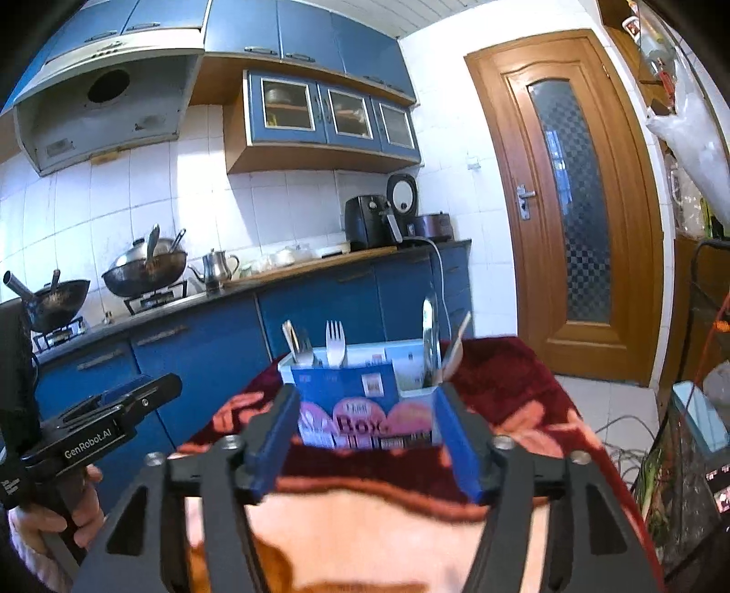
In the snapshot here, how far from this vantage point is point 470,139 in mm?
1277

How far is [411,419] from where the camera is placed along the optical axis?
0.30 m

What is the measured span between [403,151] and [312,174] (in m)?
0.55

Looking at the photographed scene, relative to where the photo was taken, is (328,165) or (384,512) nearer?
(384,512)

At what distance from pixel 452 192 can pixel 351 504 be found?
64.68 inches

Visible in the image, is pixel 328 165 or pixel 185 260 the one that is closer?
pixel 185 260

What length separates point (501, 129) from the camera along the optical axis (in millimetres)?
1108

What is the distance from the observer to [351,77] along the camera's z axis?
40.57 inches

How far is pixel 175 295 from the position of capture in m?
0.80

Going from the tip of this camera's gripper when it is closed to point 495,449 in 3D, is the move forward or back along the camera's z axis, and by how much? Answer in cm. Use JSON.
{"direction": "back", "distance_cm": 5.8}

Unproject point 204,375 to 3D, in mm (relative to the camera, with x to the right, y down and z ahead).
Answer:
(-432, 157, 649)

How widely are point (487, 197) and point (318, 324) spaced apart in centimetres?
116.5

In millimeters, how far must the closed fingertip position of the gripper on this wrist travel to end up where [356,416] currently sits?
191

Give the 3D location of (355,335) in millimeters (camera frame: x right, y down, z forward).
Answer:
(-36, 69, 1004)

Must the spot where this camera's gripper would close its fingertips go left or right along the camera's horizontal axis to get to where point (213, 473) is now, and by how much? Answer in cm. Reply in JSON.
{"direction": "left", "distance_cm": 4.3}

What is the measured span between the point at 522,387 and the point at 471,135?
1496 millimetres

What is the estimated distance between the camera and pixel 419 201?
166.8 centimetres

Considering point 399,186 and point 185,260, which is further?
point 399,186

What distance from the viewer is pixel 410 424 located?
0.30m

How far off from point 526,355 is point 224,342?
71.5 centimetres

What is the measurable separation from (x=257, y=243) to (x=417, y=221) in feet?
2.78

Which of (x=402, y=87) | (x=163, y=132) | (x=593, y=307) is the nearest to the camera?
(x=163, y=132)

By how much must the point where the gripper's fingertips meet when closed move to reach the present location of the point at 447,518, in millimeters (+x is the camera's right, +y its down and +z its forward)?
(72, 144, 64)

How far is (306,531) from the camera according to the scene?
7.93 inches

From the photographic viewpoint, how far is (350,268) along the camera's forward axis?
96.5 centimetres

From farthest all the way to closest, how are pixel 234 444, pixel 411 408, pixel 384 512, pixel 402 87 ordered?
pixel 402 87, pixel 411 408, pixel 384 512, pixel 234 444

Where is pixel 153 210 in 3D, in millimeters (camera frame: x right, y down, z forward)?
(-896, -449, 869)
